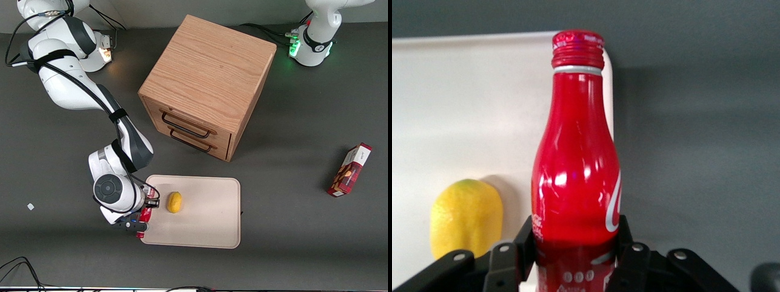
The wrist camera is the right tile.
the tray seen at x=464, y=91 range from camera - 8.2 in
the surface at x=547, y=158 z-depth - 4.5 in
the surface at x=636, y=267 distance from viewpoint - 3.5 in
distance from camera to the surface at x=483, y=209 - 7.3 in
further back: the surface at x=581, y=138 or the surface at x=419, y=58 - the surface at x=419, y=58
